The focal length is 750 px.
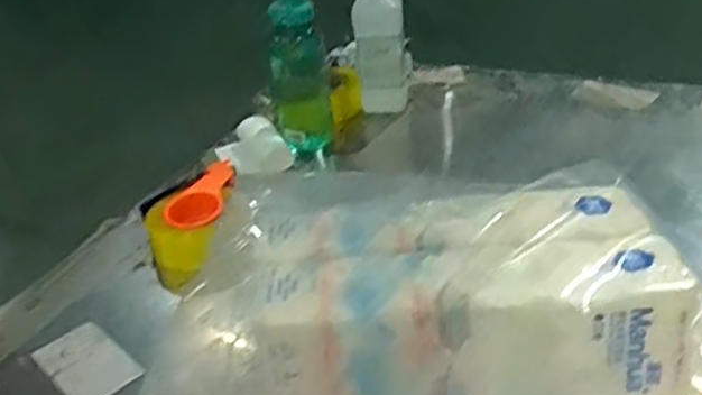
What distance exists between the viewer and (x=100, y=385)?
789 mm

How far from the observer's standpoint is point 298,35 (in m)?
1.149

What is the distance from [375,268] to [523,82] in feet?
2.416

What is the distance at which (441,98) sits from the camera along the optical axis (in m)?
1.332

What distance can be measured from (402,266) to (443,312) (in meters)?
0.072

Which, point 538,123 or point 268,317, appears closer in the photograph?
point 268,317

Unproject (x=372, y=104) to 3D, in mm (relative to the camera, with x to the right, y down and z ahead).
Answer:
(37, -156, 1269)

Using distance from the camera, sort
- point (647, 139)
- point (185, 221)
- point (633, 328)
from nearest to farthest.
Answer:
point (633, 328)
point (185, 221)
point (647, 139)

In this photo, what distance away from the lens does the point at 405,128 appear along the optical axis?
1319 millimetres

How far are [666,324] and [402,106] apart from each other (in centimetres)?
72.7

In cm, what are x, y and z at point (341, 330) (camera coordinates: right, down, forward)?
(-0.9, 11.8, 67.1)

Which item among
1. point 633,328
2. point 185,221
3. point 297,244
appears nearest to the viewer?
point 633,328

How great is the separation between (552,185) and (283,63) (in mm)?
524

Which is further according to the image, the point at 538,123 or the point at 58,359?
the point at 538,123

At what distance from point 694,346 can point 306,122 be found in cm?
71.9

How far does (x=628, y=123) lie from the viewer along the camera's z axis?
1.200 m

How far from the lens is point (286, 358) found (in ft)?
2.218

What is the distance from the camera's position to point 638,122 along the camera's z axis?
1203 millimetres

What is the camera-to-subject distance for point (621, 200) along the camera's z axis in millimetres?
760

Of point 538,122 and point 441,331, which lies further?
point 538,122

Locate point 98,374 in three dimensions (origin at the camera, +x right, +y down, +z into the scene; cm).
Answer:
(-26.7, 18.6, 79.3)

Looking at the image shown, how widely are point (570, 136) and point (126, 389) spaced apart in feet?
2.472

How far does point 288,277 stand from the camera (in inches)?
28.24
